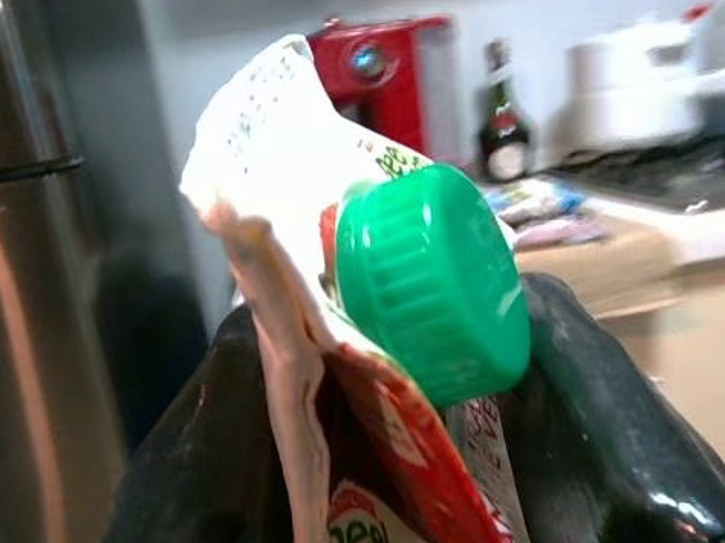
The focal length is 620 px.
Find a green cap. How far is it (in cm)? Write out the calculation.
Pixel: (427, 274)
Edges: (391, 181), (469, 397)
Size in pixels = √((469 − 391)² + (397 − 181)²) = 230 px
Actual size ≈ 2.5 cm
Distance = focal length × actual size ÷ size in pixels = 620 × 2.5 ÷ 230 = 6.7 cm
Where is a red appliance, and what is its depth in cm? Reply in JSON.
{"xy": [387, 74], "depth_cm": 84.9}
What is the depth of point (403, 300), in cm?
6.4
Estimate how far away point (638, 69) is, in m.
0.867
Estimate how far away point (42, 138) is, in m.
0.494
